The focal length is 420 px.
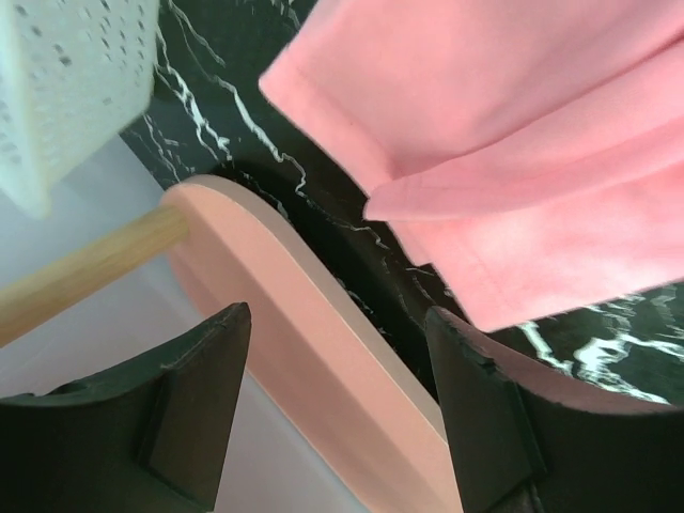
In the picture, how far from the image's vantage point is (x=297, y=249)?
257 mm

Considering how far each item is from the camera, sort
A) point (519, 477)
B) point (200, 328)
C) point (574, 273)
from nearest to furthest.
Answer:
point (519, 477) → point (200, 328) → point (574, 273)

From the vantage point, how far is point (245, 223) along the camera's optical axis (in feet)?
0.864

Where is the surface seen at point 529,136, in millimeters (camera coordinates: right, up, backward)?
(68, 46, -152)

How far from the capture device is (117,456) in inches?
2.47

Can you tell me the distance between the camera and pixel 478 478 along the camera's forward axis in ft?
0.313

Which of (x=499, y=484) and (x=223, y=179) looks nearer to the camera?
(x=499, y=484)

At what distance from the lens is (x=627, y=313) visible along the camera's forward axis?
180mm

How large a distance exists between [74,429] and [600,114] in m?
0.157

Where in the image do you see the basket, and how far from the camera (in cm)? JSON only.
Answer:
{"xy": [64, 87], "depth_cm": 20.6}

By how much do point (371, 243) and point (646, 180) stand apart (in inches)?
5.43

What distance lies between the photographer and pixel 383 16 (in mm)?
154

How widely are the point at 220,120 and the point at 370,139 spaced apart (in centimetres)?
12.4

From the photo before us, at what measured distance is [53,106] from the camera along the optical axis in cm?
20.7

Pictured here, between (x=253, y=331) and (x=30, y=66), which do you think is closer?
(x=30, y=66)

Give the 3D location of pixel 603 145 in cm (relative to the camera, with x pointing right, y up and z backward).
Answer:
(8.6, 3.8, -13.7)

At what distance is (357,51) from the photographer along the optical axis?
0.540 feet

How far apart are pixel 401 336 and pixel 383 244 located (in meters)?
0.071
